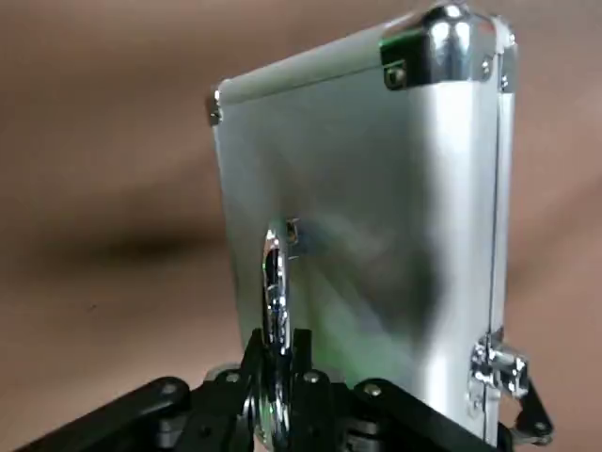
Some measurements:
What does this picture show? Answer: A silver metal case with shiny corner caps stands in front of a black gripper, against a plain brownish-pink background.
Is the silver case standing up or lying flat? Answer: It is standing up.
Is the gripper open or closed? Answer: I can't tell for certain, because the ends of the gripper are partly cut off at the bottom of the photo.
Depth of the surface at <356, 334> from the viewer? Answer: 6.4 inches.
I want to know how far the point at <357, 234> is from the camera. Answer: 5.9 inches.
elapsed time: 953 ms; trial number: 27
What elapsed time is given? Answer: The elapsed time given is 953 ms.
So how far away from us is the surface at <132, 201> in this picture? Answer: 14.3 inches.
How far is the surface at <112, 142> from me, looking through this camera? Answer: 13.7 inches.
